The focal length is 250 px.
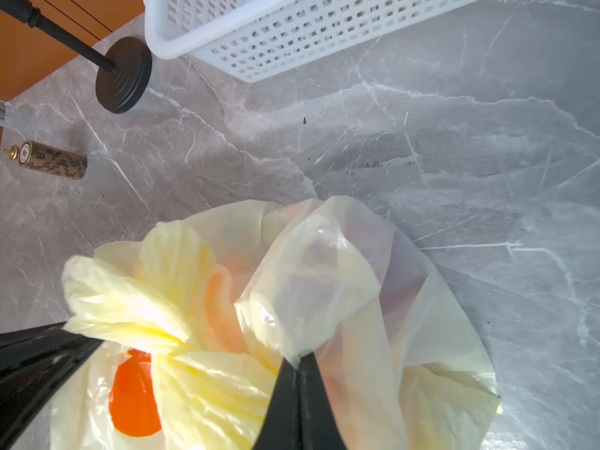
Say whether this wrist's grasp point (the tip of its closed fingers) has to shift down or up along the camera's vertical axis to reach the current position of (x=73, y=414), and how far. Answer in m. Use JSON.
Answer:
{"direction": "down", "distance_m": 0.057}

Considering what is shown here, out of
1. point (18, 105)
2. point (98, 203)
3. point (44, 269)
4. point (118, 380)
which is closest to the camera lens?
point (118, 380)

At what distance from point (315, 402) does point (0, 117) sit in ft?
3.074

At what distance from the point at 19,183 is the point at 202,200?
49.3 centimetres

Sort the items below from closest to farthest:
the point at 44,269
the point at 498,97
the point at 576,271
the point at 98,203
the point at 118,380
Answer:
the point at 118,380, the point at 576,271, the point at 498,97, the point at 98,203, the point at 44,269

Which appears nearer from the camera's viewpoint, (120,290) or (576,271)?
(120,290)

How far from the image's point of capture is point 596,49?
179 mm

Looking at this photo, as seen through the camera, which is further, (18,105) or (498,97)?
(18,105)

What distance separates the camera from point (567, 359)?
0.556ft

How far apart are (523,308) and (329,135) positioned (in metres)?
0.204

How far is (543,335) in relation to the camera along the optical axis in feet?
0.574

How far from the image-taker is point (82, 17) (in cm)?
42.8

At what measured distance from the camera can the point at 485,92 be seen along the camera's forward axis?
0.204 metres

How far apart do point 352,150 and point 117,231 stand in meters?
0.347

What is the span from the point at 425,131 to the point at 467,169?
0.150 ft

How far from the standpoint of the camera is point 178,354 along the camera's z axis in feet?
0.365

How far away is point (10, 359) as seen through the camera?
0.116 metres

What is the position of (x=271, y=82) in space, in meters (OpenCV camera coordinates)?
(-0.033, -0.155, 0.288)

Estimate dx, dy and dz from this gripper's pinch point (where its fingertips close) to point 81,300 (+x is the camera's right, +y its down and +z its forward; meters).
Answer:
(-0.107, -0.013, 0.030)

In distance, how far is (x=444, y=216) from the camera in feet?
0.674

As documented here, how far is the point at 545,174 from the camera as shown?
183 millimetres

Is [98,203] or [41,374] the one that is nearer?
[41,374]

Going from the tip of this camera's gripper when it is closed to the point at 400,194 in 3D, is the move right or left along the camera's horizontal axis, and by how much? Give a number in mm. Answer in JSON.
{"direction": "right", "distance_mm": 89}

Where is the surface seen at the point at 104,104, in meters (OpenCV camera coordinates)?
(-0.311, -0.179, 0.395)

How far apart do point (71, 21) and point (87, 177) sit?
266 millimetres

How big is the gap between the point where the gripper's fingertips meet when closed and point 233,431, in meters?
0.036

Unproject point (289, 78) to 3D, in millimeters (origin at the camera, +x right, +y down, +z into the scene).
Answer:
(-12, -154, 279)
